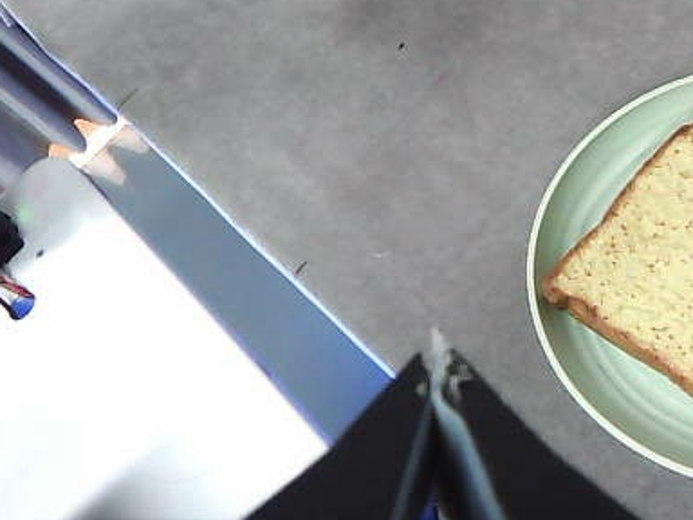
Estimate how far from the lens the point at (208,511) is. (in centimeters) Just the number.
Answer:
42.3
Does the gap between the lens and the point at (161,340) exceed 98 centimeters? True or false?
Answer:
False.
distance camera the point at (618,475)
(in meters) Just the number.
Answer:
0.345
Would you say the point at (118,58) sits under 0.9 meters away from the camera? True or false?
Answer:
True.
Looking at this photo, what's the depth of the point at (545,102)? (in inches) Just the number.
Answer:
17.2
